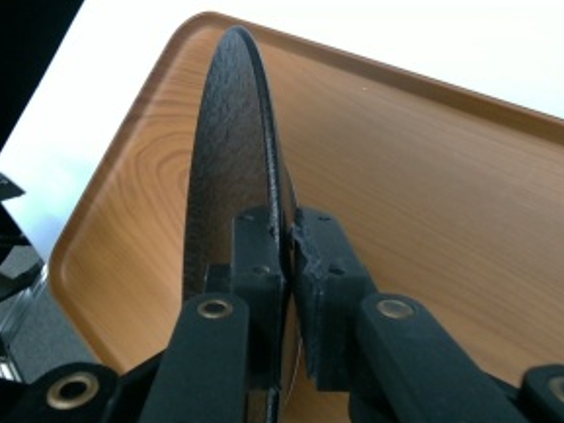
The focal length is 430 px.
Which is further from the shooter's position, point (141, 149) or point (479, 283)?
point (141, 149)

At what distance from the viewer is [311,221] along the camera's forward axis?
0.108 metres

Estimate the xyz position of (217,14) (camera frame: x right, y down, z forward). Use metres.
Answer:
(-0.050, -0.152, 0.325)

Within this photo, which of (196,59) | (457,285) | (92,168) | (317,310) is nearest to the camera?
(317,310)

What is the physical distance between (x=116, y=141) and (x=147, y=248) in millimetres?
103

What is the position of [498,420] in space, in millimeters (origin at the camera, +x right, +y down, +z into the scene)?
(24, 24, 50)

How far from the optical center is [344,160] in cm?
25.6

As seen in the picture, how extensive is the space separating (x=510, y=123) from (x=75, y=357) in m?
1.487

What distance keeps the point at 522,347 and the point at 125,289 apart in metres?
0.257

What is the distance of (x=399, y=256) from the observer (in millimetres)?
227

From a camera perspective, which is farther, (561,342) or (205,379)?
(561,342)

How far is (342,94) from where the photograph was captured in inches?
10.53

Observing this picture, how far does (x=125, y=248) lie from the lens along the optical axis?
32.8 cm

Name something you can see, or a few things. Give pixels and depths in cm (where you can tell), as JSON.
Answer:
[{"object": "tray", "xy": [457, 207], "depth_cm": 22.0}, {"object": "plate", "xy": [233, 166]}]

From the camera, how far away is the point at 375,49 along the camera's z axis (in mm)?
268

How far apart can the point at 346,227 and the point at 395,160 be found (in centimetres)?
4.5

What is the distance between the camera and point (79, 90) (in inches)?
16.32

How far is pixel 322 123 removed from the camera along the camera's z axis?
26.9 centimetres
